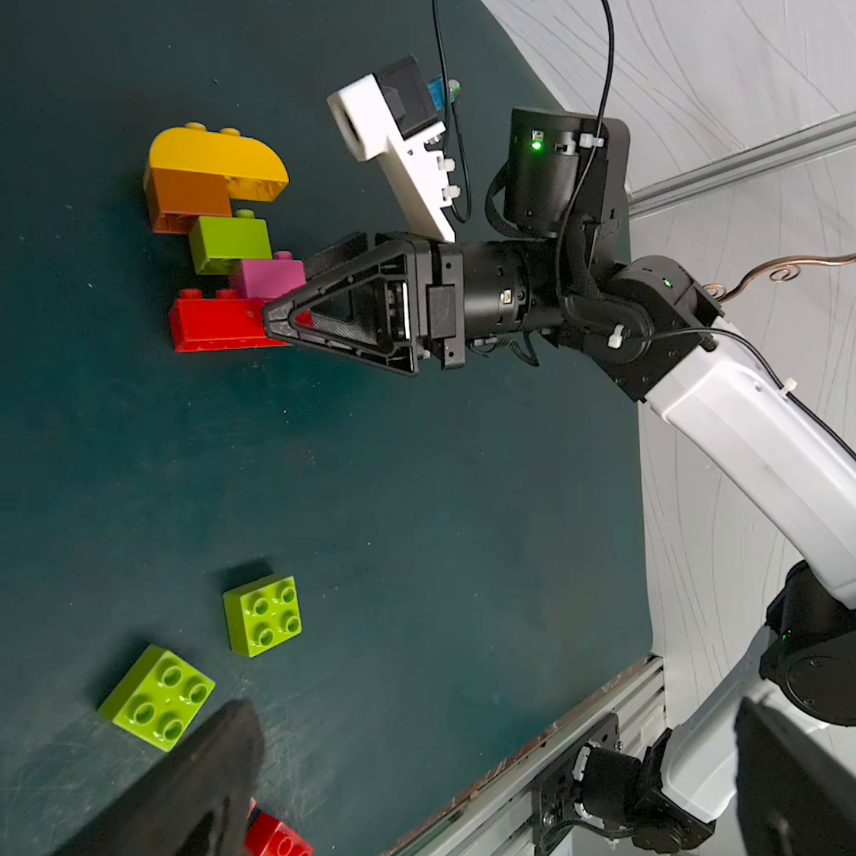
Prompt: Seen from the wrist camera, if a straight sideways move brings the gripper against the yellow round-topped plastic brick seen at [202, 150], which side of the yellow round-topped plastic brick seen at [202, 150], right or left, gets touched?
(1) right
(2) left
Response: 1

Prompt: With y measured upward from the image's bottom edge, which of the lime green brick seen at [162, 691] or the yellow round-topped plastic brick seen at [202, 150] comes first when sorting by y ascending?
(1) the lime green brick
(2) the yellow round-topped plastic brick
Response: 1

